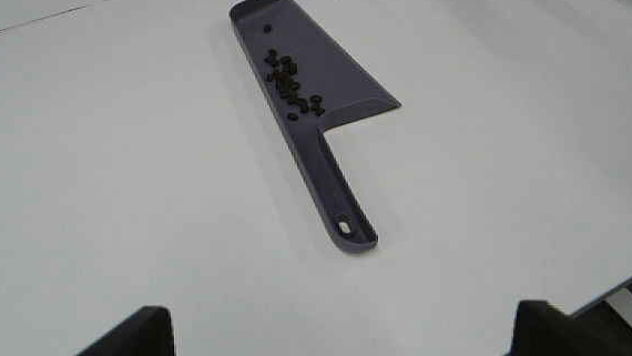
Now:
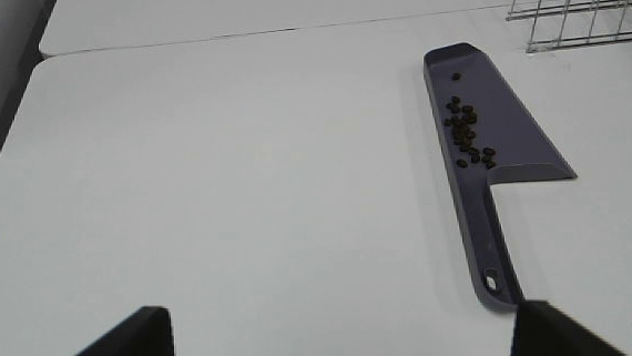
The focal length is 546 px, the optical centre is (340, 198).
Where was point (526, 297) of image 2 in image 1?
[378, 231]
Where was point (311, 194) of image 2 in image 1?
[142, 185]
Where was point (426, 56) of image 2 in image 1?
[231, 11]
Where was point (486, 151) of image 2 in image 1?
[313, 99]
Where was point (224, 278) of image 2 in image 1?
[65, 302]
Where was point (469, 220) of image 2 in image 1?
[311, 171]
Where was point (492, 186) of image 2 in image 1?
[326, 133]
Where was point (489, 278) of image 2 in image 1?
[342, 224]
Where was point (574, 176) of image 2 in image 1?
[398, 105]
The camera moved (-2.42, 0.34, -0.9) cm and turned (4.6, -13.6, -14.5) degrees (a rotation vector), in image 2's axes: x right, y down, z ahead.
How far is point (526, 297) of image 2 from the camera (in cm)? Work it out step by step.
In image 1: (378, 231)
Lens distortion: small
Without the rotation = (378, 231) rotated by (-4.6, 13.6, 14.5) degrees = (497, 303)
Shift in x = 497 - 526 = -29 px
Pixels from centre = 497 - 340 = 157 px
Depth = (focal length * move right - pixels from centre * move ahead) / shift = (546 * (-2.42) - 157 * (-0.9)) / (-29) = (-1321.32 - (-141.3)) / (-29) = -1180.02 / (-29) = 40.7 cm
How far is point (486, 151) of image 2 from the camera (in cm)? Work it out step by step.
In image 1: (313, 99)
Lens distortion: small
Without the rotation = (313, 99) rotated by (-4.6, 13.6, 14.5) degrees = (463, 155)
Shift in x = 463 - 486 = -23 px
Pixels from centre = 463 - 340 = 123 px
Depth = (focal length * move right - pixels from centre * move ahead) / shift = (546 * (-2.42) - 123 * (-0.9)) / (-23) = (-1321.32 - (-110.7)) / (-23) = -1210.62 / (-23) = 52.6 cm
